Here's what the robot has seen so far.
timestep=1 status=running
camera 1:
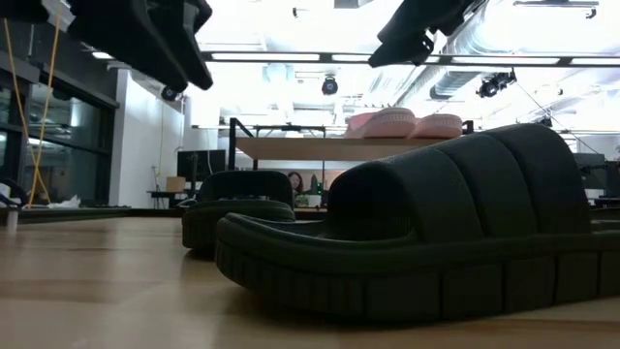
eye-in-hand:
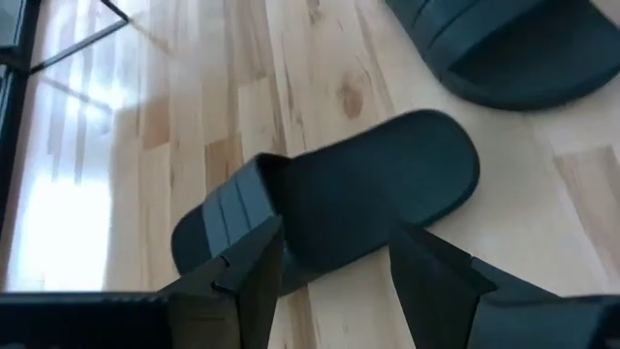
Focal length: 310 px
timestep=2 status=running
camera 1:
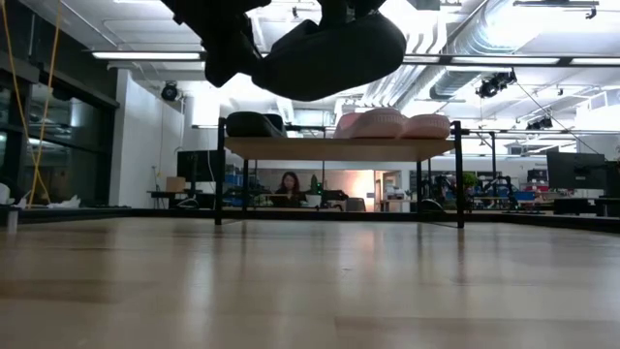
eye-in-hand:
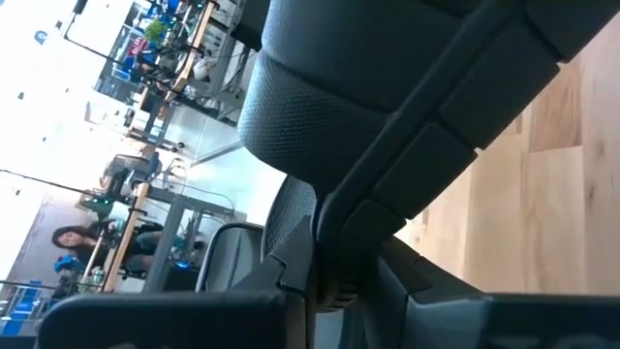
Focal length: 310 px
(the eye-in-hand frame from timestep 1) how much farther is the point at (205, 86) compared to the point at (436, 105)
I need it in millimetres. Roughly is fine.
97 mm
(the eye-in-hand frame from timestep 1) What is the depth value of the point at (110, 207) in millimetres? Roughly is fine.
338 mm
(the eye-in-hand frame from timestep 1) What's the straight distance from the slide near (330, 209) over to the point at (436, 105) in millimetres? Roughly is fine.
116 mm
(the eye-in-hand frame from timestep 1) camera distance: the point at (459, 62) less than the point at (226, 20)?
yes
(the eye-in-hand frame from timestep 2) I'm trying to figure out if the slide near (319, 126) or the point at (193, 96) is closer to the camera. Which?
the slide near (319, 126)
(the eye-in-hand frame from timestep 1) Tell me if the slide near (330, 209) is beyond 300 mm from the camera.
no
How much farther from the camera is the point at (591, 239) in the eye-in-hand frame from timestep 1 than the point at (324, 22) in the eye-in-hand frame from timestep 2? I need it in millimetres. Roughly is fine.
122 mm
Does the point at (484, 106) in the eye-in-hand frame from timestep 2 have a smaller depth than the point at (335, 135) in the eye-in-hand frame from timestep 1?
yes
